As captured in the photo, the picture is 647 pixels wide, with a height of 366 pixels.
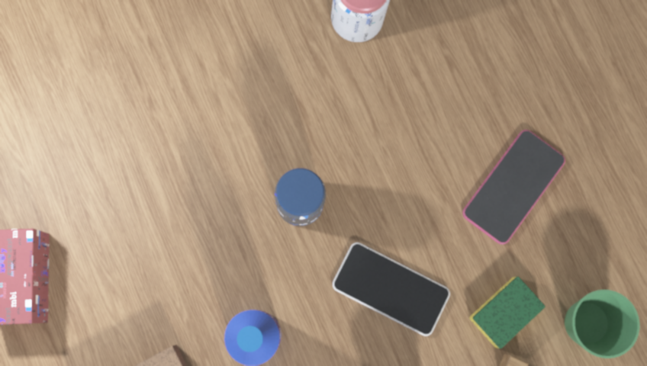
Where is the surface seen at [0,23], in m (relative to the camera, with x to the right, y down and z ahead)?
(-0.461, -0.228, 1.216)

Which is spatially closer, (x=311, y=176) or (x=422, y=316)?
(x=311, y=176)

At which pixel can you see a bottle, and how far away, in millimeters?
(252, 337), 997 millimeters

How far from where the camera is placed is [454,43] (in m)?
1.233

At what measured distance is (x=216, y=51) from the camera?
1.220m

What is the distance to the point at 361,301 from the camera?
1.165m

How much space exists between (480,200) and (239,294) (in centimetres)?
35.9

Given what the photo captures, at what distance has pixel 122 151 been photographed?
1.194 meters

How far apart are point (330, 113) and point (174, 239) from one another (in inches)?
11.08

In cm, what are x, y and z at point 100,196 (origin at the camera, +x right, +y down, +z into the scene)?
(-31.0, 1.9, 118.3)

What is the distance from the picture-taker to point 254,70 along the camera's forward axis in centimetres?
121.7

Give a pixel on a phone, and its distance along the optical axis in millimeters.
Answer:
[513, 187], 1196 millimeters

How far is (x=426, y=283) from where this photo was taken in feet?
3.843

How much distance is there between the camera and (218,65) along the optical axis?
1.217 meters

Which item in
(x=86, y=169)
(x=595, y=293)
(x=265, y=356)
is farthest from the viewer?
(x=86, y=169)

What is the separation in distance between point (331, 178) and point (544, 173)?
0.983 ft

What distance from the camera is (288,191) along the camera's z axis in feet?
3.525

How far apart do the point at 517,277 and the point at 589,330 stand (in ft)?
0.419

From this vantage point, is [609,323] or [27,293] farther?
[609,323]
